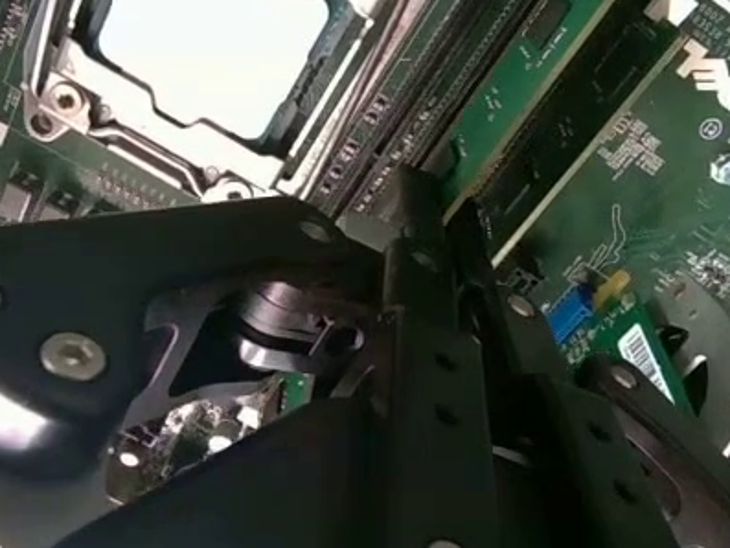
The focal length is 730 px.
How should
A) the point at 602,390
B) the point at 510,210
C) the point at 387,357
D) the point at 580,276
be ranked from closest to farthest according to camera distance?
the point at 387,357, the point at 602,390, the point at 510,210, the point at 580,276

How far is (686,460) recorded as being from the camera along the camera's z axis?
0.109m

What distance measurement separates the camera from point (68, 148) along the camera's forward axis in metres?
0.187

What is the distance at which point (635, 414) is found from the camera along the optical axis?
0.383 ft

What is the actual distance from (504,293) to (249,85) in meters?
0.078

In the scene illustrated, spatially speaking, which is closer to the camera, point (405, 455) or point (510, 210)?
point (405, 455)

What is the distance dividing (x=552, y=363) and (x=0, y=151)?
0.496 ft

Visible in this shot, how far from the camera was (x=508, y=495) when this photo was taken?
0.293 ft

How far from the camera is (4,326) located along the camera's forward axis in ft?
0.243

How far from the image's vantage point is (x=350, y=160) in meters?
0.181

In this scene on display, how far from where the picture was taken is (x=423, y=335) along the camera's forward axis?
0.098m

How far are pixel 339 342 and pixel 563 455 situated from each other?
0.138 ft

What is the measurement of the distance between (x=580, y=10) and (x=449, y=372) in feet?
0.291

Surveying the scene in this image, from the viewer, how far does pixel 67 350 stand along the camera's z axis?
0.076 metres

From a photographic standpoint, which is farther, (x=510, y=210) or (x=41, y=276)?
(x=510, y=210)

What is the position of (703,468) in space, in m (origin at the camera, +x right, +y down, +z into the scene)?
(0.051, 0.029, 0.109)

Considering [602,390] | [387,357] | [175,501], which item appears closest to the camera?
[175,501]

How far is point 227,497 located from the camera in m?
0.072

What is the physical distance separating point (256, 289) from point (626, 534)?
60mm

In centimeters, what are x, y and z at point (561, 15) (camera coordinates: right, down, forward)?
(4.1, -5.3, 14.8)

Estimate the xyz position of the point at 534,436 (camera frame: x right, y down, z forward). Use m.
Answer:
(0.023, 0.022, 0.099)
